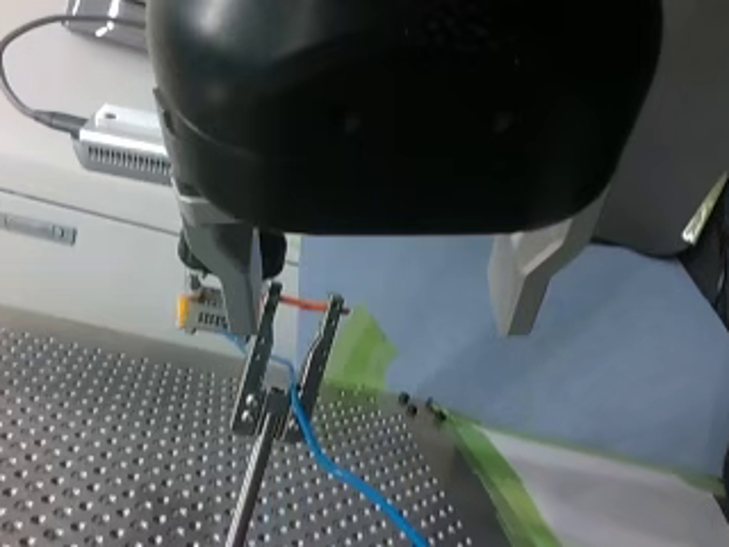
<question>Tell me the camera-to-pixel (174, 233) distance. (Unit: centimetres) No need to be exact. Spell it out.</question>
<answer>one hundred eight centimetres</answer>
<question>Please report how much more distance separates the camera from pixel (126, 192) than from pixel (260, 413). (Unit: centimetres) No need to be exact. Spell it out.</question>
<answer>eighty-five centimetres</answer>
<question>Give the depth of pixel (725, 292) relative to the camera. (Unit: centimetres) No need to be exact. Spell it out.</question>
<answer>one hundred thirteen centimetres</answer>
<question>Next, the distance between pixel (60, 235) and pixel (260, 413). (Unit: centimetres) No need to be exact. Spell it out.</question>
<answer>eighty-nine centimetres</answer>
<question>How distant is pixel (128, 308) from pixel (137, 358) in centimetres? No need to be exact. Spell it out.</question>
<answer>fifty-three centimetres</answer>
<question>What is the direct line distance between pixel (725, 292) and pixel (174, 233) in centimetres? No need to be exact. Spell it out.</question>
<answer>eighty-seven centimetres</answer>
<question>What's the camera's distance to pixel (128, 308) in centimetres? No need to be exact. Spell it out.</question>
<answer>one hundred nine centimetres</answer>
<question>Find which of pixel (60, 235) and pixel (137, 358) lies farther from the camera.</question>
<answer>pixel (60, 235)</answer>
